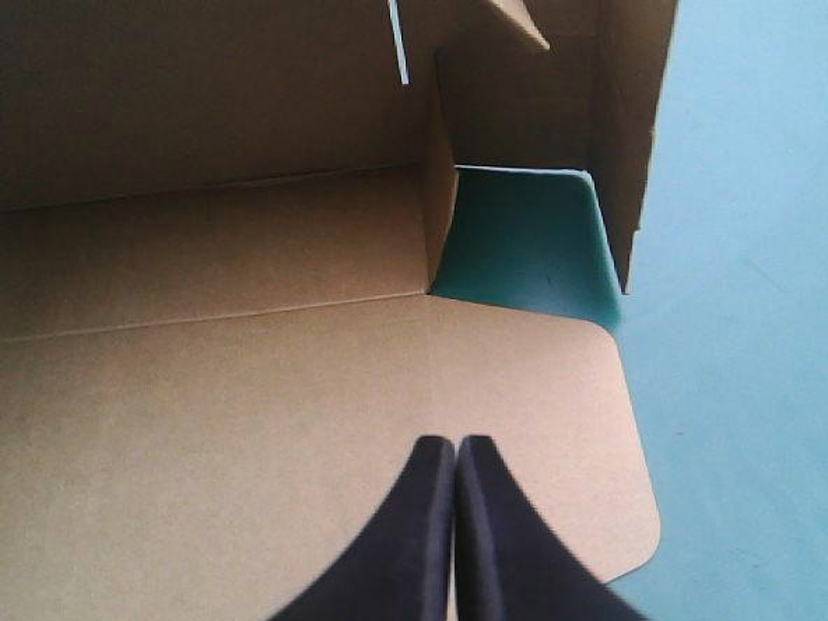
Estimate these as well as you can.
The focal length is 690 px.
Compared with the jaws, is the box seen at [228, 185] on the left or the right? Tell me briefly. Left, judging by the image.
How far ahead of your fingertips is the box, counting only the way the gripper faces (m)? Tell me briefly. 0.325 m or so.
